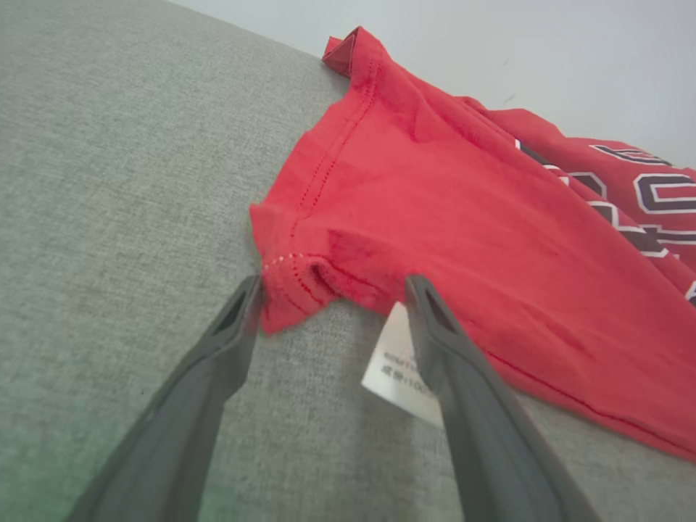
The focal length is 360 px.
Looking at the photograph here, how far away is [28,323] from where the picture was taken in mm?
85

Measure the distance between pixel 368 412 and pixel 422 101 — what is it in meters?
0.187

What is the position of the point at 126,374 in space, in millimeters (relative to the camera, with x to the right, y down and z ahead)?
(-57, 30, 87)

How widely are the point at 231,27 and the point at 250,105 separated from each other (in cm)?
15.4

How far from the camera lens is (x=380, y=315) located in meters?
0.129

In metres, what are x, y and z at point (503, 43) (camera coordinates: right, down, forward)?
(0.192, -0.269, 0.447)

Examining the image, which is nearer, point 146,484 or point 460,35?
point 146,484

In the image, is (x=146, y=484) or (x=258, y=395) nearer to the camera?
(x=146, y=484)

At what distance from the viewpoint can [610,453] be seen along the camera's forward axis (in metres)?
0.129

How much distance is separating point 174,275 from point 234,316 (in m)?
0.033

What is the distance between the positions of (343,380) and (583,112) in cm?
56.4

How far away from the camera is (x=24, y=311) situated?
8.6 centimetres

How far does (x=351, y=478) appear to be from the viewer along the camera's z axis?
92 mm

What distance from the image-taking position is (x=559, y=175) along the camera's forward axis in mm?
215

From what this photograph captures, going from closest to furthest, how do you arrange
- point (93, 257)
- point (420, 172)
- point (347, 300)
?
point (93, 257)
point (347, 300)
point (420, 172)

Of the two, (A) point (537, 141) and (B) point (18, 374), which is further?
(A) point (537, 141)

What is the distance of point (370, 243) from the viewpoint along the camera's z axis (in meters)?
0.132

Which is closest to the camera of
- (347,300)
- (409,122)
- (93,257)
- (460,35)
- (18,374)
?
(18,374)

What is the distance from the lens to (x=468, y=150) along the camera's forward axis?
0.217m

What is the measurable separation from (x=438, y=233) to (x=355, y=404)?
0.286 ft

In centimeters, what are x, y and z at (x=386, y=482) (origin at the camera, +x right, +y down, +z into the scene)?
(1.1, 6.1, 9.4)

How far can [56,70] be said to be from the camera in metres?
0.154

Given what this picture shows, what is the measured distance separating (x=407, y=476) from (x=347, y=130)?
0.530 feet
